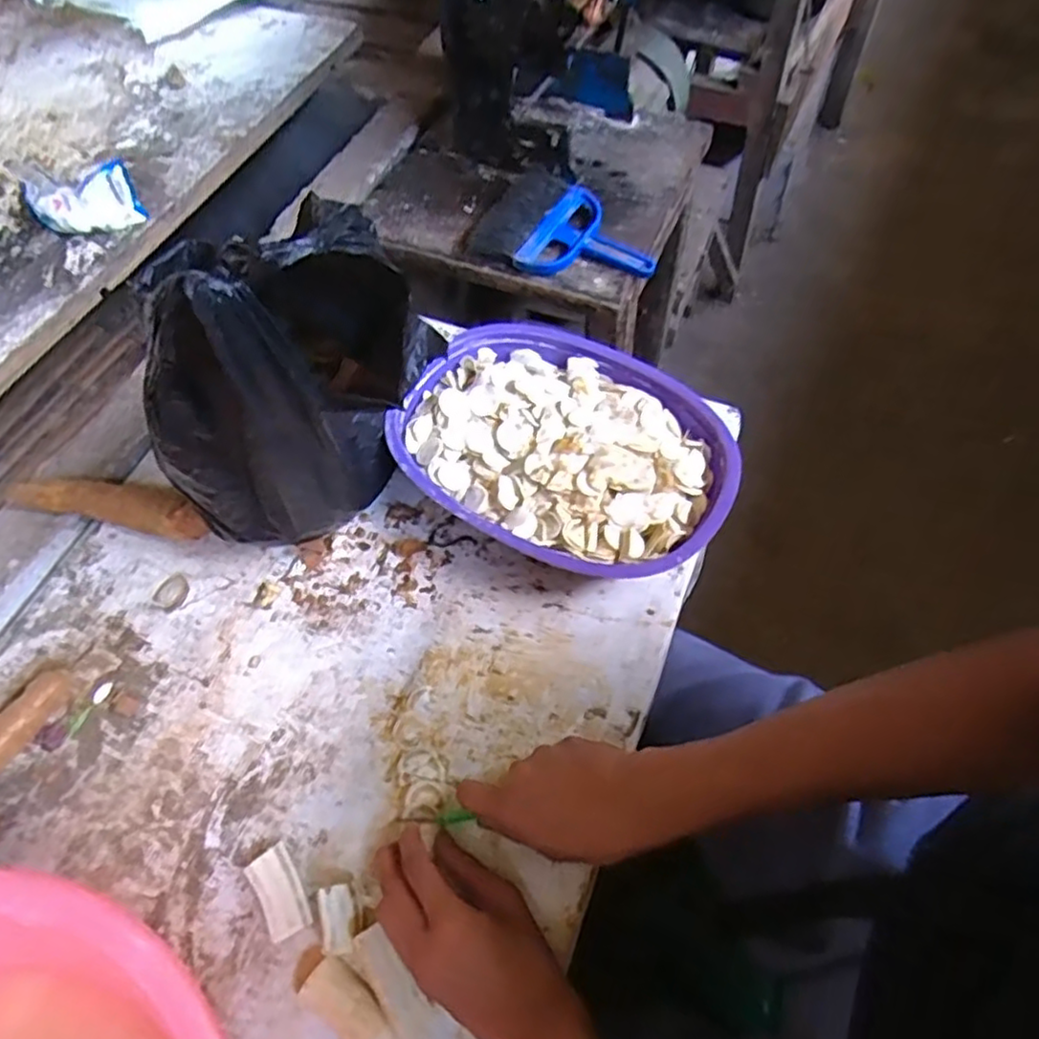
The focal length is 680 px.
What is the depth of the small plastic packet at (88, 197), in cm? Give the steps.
Edge pixels: (26, 208), (135, 189)
Real size across the view ≈ 13.3 cm
Size in pixels = √((135 − 26)² + (208 − 189)²) = 111 px
Distance = focal length × real size ÷ size in pixels = 680 × 13.3 ÷ 111 = 81.5 cm
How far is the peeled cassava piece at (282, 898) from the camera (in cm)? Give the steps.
Edge pixels: (262, 853), (295, 935)
Real size across the view ≈ 6.2 cm
Size in pixels = √((295 − 262)² + (935 − 853)²) = 88 px
Distance = focal length × real size ÷ size in pixels = 680 × 6.2 ÷ 88 = 47.9 cm
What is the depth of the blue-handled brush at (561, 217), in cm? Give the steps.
Edge pixels: (485, 212), (656, 270)
Real size across the view ≈ 20.9 cm
Size in pixels = √((656 − 485)² + (270 − 212)²) = 181 px
Distance = focal length × real size ÷ size in pixels = 680 × 20.9 ÷ 181 = 78.5 cm
